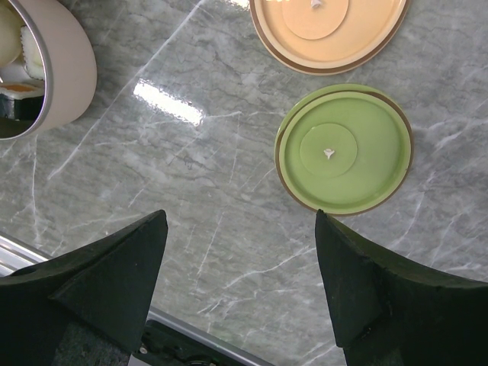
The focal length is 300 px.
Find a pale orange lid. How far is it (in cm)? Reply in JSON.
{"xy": [328, 26], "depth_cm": 21.6}
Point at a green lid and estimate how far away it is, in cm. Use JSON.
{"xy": [343, 149], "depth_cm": 24.8}
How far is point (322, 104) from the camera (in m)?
0.24
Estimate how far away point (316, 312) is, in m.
0.33
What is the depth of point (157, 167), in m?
0.29
